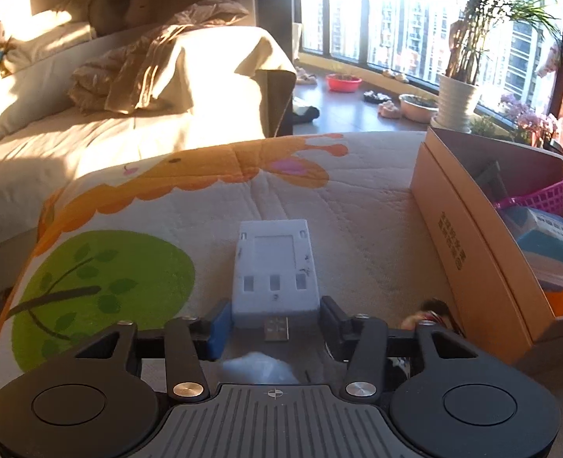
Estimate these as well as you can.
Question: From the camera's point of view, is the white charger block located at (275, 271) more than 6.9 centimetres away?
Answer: yep

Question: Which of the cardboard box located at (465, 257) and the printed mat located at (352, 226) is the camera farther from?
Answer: the printed mat

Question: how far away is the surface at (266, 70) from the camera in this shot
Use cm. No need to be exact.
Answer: 73 centimetres

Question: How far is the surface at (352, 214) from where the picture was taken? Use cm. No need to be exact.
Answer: 24 centimetres

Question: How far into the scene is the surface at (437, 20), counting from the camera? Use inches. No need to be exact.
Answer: 71 inches

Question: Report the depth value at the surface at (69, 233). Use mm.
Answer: 223 millimetres

